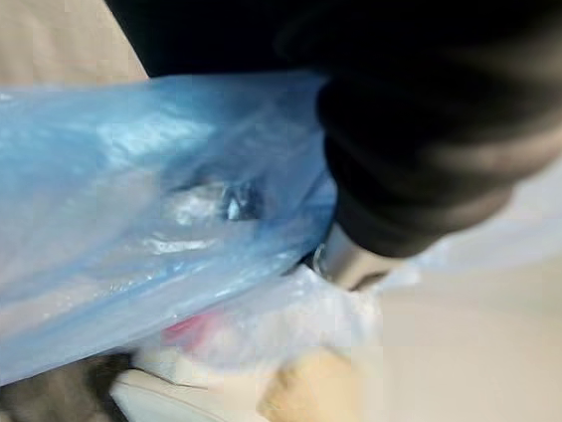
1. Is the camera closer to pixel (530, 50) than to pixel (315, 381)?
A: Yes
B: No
A
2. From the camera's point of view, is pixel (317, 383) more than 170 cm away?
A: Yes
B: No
B
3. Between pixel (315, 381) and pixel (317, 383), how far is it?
0.8 cm
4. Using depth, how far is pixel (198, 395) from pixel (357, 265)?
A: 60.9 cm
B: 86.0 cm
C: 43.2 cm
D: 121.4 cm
A
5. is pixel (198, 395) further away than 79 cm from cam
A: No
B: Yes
A
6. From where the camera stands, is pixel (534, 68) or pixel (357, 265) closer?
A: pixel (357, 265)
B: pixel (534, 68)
B
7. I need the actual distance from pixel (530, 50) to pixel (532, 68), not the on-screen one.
0.5 cm
